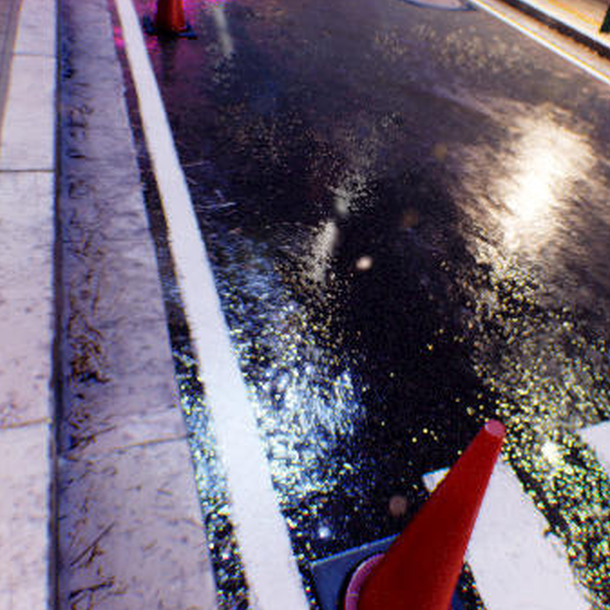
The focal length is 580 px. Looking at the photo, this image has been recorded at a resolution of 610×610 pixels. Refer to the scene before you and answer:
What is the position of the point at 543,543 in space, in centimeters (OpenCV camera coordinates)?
(79, 77, 194)

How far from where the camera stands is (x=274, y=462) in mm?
2037

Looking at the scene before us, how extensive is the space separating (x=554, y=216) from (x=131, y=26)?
3.81 meters

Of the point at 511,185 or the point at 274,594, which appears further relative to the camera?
the point at 511,185

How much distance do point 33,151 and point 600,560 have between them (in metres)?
2.87

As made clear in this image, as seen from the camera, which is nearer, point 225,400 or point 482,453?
point 482,453

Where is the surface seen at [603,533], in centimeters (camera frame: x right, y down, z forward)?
(103, 77, 199)

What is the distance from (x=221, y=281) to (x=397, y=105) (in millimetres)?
2650

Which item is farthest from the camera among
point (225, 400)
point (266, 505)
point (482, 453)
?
point (225, 400)

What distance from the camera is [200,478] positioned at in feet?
6.45

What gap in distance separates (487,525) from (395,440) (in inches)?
16.2

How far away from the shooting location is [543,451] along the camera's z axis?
7.22 feet

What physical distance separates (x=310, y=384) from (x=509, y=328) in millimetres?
1041

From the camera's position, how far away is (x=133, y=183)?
3100mm

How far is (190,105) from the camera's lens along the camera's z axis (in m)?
3.91

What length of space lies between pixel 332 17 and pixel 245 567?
19.4ft

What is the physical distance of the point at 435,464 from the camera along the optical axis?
211cm

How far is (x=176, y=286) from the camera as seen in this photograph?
259 centimetres

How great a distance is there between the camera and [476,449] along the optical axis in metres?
1.19

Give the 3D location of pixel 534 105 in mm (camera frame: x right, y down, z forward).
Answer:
(2186, -1896, 5082)

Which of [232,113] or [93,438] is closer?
[93,438]

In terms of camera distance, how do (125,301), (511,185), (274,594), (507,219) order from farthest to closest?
(511,185)
(507,219)
(125,301)
(274,594)

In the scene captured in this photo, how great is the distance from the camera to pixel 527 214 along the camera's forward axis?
352 centimetres
